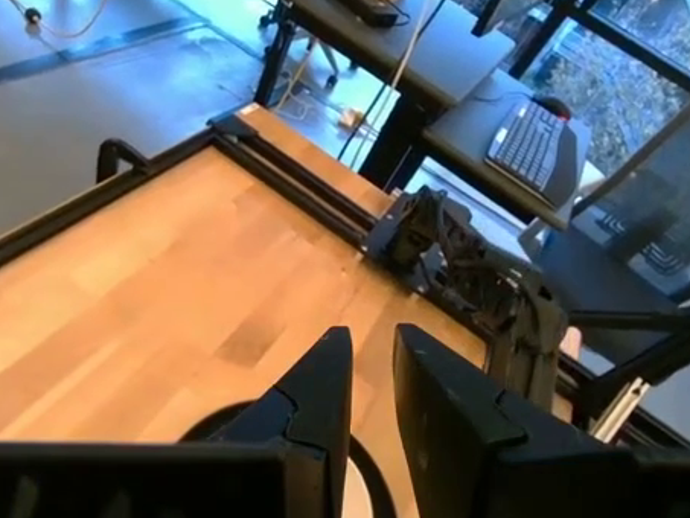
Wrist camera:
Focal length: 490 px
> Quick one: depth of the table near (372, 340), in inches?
27.5 in
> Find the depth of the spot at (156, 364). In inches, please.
21.1 in
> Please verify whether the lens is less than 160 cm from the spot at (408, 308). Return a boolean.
True
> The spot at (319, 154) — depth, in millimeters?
929 mm
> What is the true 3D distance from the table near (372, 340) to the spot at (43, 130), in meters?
1.957 m
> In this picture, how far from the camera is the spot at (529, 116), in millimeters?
1296 mm
